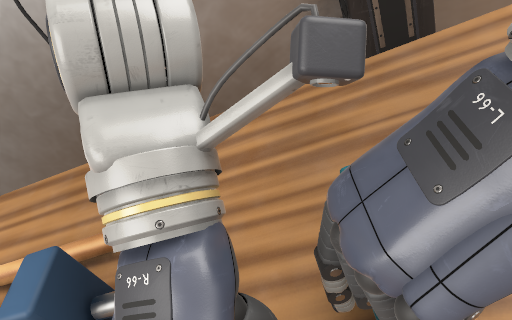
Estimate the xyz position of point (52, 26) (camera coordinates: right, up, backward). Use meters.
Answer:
(-0.088, 0.057, -0.159)

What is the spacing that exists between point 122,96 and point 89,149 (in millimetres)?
32

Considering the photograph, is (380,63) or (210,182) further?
(380,63)

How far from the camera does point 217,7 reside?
0.935 meters

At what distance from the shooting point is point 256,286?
317mm

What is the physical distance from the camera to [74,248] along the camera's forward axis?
41.1cm

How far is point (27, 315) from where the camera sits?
21.1cm

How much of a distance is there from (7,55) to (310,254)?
3.396 ft

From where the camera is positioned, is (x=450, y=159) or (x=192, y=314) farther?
(x=192, y=314)

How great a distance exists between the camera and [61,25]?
159mm

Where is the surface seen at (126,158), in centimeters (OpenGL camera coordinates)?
(-5.5, 0.1, -15.7)

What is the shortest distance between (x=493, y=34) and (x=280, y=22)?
397mm

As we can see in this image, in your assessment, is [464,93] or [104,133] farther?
[104,133]

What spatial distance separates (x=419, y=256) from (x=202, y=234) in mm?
89

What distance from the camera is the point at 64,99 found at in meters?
1.080

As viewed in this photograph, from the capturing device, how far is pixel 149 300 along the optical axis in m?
0.152

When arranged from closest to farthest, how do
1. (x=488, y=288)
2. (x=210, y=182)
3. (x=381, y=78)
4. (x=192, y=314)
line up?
(x=488, y=288), (x=192, y=314), (x=210, y=182), (x=381, y=78)

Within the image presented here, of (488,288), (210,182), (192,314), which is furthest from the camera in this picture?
(210,182)

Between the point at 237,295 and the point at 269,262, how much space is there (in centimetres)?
16.4

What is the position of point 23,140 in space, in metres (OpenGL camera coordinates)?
(-0.732, 0.061, -1.166)

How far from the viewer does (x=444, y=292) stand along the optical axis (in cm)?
11.9

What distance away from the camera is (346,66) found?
0.138 m

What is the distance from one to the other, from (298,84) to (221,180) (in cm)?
29.2
